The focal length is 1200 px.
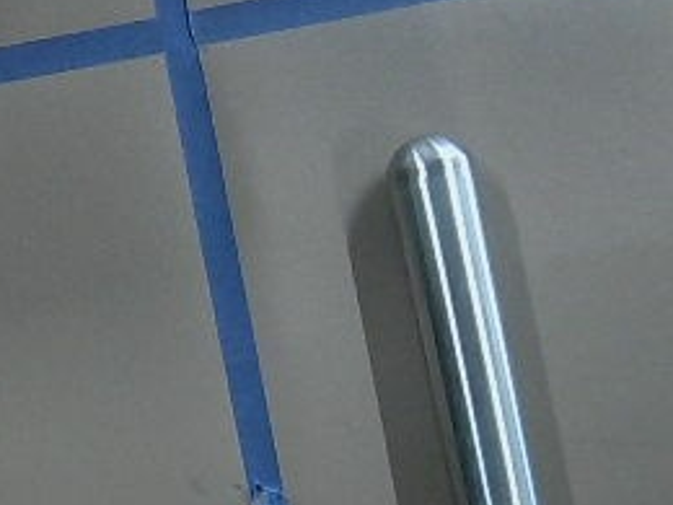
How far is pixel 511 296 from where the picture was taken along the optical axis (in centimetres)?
35.0

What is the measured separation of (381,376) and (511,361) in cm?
3.6

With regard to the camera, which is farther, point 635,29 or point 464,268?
point 635,29

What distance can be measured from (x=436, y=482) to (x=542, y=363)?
4.5cm

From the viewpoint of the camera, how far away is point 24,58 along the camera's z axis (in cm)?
33.6

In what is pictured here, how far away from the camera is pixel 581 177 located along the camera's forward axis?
354mm

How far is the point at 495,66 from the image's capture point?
353 millimetres

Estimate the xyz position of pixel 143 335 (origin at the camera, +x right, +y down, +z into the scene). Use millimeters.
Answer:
(-54, 23, 336)

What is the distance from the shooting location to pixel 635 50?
0.36 metres

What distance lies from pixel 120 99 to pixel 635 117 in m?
0.14

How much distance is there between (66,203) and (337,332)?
0.278ft

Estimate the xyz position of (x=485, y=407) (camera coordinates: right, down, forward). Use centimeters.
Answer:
(4.0, 4.2, 32.9)

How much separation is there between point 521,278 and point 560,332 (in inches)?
0.75

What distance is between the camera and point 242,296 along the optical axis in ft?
1.11

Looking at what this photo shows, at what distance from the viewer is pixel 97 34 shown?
0.34m

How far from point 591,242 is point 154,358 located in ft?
0.42

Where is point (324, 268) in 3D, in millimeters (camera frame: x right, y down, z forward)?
(-3, 5, 343)

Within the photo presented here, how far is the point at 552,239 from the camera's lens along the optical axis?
35.2 centimetres

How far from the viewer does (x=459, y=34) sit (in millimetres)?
352

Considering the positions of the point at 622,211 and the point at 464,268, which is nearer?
the point at 464,268
